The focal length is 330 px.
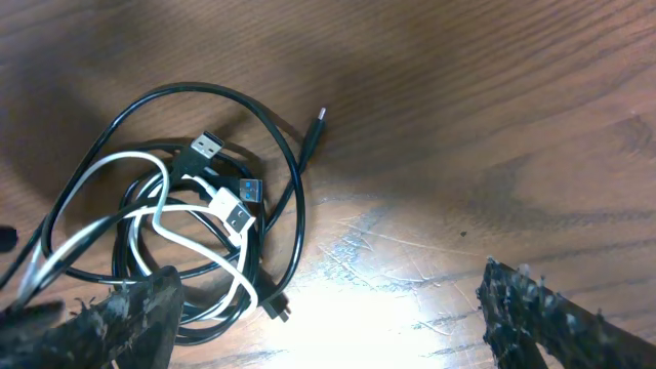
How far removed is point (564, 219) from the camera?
0.173m

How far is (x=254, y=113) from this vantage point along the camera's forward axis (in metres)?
0.201

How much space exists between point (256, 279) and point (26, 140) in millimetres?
196

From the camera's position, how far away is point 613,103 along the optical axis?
171mm

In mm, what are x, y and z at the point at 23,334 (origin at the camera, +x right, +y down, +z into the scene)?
(-135, 68, 148)

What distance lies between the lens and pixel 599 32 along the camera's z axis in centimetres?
17.3

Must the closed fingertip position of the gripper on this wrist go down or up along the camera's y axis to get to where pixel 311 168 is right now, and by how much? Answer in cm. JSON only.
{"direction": "up", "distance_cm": 4.3}

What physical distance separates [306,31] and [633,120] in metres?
0.182

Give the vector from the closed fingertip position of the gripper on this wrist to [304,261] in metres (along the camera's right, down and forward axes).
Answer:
(-0.012, 0.012, 0.101)

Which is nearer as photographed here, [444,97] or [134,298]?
[134,298]

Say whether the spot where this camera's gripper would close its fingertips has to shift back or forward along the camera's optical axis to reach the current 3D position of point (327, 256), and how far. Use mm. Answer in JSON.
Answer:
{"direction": "forward", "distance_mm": 99}

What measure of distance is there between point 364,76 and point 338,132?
0.036m

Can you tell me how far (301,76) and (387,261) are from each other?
0.120m

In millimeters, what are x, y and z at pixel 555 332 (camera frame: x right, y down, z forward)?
(43, 28, 62)

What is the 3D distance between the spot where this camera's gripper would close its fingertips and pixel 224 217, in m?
0.097

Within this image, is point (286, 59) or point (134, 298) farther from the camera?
point (286, 59)

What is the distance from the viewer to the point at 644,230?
167 millimetres

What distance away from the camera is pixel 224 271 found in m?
0.204

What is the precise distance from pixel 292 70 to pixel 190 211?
107 mm

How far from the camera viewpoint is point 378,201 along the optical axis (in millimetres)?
190

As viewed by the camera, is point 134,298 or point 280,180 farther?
point 280,180

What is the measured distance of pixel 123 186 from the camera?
218 millimetres

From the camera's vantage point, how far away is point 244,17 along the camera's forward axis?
0.680 ft

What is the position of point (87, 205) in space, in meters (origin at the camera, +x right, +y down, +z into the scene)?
(-0.160, 0.015, 0.223)

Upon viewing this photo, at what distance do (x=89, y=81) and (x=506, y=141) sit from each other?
26.8cm
